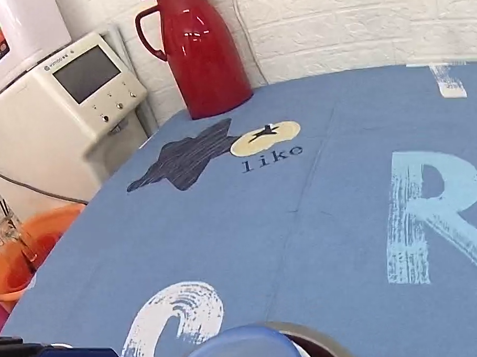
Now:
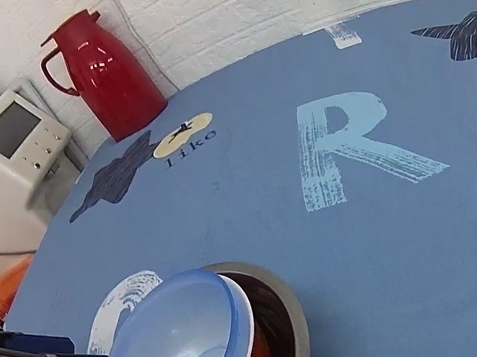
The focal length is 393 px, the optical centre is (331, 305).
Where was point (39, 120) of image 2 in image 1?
[118, 72]
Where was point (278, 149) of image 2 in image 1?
[366, 196]
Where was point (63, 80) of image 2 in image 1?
[153, 40]
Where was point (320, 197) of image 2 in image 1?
[404, 269]
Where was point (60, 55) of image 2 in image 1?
[157, 14]
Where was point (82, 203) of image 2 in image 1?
[143, 175]
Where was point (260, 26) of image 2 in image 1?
[366, 45]
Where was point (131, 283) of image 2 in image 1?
[185, 290]
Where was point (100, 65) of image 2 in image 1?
[195, 35]
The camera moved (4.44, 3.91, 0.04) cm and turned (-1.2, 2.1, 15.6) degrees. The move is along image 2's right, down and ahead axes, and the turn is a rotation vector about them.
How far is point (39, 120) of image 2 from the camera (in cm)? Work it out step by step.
Match in image 1: (118, 72)
Lens distortion: too large to triangulate
Depth by eye ≈ 62.6 cm
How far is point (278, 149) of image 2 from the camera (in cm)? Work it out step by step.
Match in image 1: (366, 196)
Lens distortion: too large to triangulate
Depth by eye ≈ 37.6 cm
